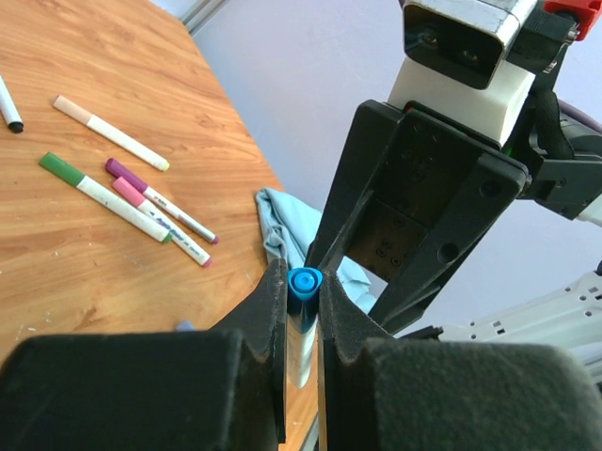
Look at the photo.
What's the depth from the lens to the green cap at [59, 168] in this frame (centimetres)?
29.0 centimetres
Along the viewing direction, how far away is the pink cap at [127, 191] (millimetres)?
342 millimetres
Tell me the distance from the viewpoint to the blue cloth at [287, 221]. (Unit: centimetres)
58.6 centimetres
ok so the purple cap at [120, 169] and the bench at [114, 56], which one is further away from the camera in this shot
The bench
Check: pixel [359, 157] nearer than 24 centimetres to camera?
Yep
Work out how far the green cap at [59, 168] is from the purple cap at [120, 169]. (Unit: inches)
2.4 inches
